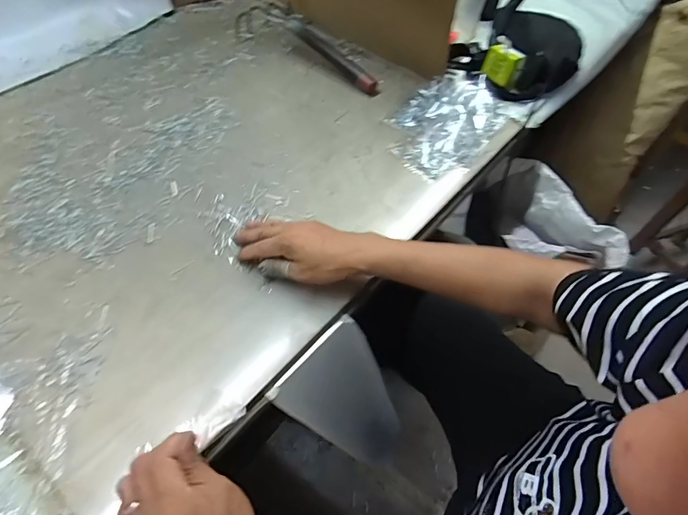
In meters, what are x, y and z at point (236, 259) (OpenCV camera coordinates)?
(-0.126, 0.001, 0.479)

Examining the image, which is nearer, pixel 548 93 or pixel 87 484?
pixel 87 484

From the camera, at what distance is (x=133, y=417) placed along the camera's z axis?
0.397m

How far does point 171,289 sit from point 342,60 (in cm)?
48.0

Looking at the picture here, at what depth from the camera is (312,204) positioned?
1.769 feet

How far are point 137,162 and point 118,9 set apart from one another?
0.433 metres

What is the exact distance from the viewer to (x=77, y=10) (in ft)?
2.492

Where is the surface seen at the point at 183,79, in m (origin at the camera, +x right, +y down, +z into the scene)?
(-0.279, -0.313, 0.703)

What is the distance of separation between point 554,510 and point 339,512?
816 mm

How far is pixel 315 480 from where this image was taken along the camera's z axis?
0.979 meters

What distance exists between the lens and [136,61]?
0.723 metres

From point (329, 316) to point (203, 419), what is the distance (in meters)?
0.154

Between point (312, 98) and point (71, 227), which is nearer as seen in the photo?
point (71, 227)

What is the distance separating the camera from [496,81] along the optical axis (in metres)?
0.670

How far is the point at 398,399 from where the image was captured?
1.036 metres

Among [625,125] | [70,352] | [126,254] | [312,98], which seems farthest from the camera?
[625,125]

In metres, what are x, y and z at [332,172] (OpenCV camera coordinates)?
(-0.015, -0.124, 0.570)

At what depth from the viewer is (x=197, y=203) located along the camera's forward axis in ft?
1.746

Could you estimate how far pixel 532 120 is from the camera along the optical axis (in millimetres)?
653

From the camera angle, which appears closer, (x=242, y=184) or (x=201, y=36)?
(x=242, y=184)

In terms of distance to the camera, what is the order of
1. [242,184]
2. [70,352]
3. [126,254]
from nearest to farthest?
[70,352], [126,254], [242,184]

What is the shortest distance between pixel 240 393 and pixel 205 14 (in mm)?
798

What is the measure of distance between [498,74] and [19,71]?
0.811 m
